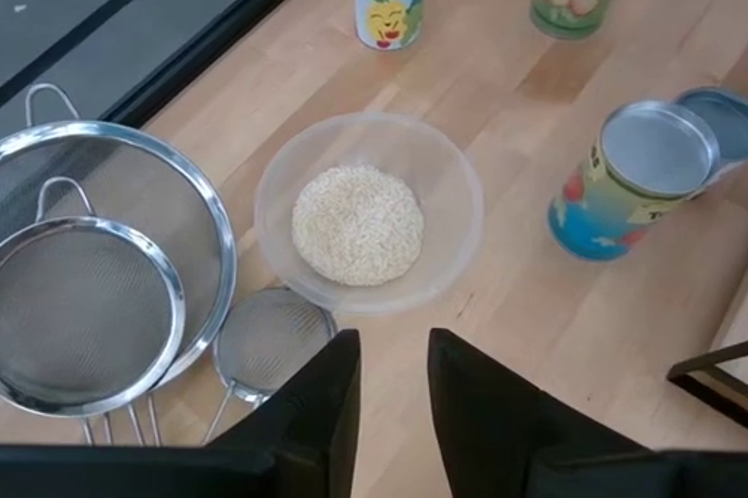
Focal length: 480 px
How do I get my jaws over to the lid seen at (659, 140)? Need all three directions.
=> Right 0.179 m / up 0.026 m / forward 0.203 m.
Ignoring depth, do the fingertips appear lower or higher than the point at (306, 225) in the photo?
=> Lower.
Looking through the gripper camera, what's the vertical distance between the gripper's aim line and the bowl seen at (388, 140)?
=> Up 0.017 m.
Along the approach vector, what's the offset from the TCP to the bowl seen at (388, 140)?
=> 0.286 m.
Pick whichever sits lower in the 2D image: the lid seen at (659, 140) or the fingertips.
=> The fingertips.
